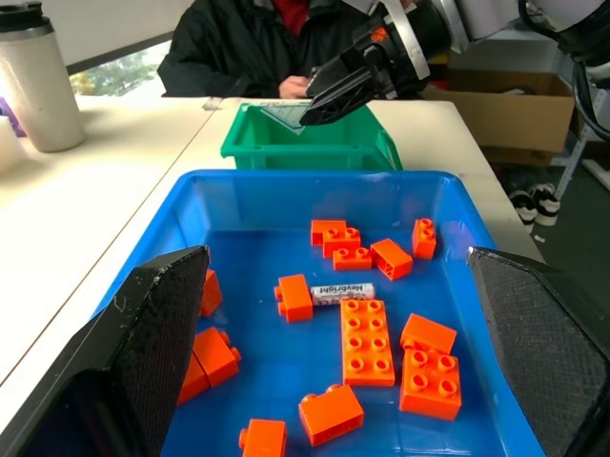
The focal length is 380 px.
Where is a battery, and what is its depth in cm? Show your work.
Pixel: (325, 295)
Edge pixels: (312, 296), (375, 292)
Size in the image = sqrt((375 - 312)**2 + (296 - 292)**2) = 63 px
Real size ~ 4.4 cm
Distance = focal length * real size / size in the image = 380 * 4.4 / 63 = 26.5 cm
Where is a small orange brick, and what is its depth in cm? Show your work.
Pixel: (431, 390)
Edge pixels: (429, 415), (435, 352)
Size in the image = sqrt((435 - 429)**2 + (415 - 352)**2) = 63 px
Real size ~ 3.5 cm
Distance = focal length * real size / size in the image = 380 * 3.5 / 63 = 21.1 cm
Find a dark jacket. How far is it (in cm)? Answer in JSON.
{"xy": [233, 49], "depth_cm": 88.8}
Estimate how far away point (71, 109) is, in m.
0.522
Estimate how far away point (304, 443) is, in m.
0.198
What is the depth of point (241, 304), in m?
0.274
